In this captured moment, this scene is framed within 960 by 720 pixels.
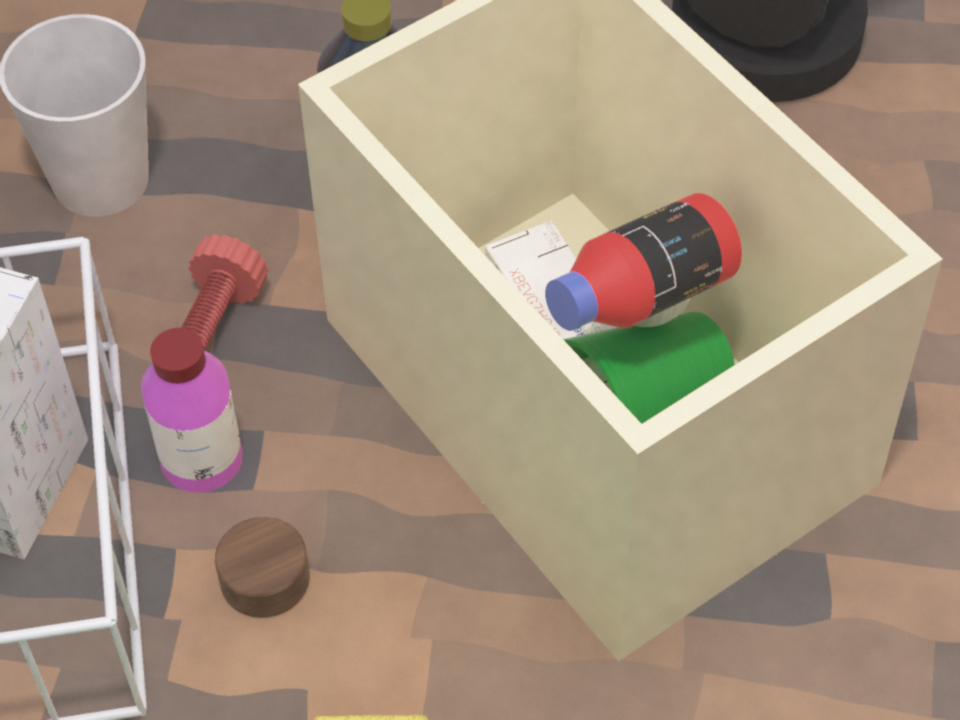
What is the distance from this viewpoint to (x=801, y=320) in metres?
1.191

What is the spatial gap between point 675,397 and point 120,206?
0.406 metres

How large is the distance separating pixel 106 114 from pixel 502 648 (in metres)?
0.412

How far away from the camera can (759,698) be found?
115.8 cm

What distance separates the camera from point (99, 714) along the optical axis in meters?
1.150

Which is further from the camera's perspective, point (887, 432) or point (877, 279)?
point (887, 432)

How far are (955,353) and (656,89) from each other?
10.49 inches

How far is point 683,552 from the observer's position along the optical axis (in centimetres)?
111.8

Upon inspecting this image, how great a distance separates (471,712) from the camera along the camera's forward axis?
1.155m

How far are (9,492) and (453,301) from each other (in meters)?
0.282

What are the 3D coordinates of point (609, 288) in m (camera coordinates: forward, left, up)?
(1.117, -0.070, 0.039)

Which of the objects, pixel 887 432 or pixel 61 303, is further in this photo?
pixel 61 303

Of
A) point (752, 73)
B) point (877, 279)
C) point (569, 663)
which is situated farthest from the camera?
point (752, 73)

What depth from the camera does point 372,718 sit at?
1.115 m

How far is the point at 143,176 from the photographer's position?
1.364 meters

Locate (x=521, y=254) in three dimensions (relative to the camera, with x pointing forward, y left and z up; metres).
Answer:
(1.291, -0.026, 0.066)

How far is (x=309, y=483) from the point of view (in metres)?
1.243
